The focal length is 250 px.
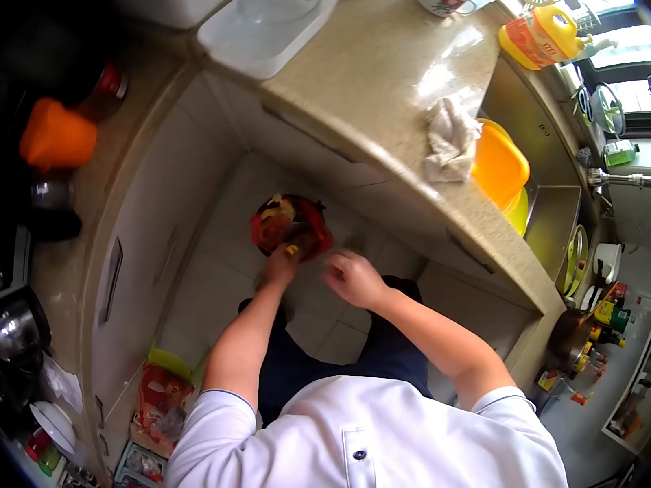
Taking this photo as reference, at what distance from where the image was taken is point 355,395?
0.298m

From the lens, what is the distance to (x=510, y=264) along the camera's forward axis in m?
0.416

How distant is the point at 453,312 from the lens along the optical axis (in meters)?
0.830

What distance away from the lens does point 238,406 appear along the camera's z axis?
0.270 m

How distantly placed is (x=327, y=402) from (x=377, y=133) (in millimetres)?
380

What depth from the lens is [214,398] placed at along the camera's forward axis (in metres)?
0.262

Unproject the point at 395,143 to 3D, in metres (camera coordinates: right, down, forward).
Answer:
(0.101, -0.147, 0.335)

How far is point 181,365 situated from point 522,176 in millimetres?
1268

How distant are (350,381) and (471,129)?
0.434 m

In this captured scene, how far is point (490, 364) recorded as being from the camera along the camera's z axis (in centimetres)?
28.0

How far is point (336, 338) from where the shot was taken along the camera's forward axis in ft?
3.649

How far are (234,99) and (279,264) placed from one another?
1.472 ft

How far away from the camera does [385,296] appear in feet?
1.350

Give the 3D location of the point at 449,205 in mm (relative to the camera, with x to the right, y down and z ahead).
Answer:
(197, -61, 362)

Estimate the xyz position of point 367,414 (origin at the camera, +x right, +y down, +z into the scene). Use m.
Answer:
(0.049, 0.207, 0.248)

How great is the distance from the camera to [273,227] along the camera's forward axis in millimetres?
796
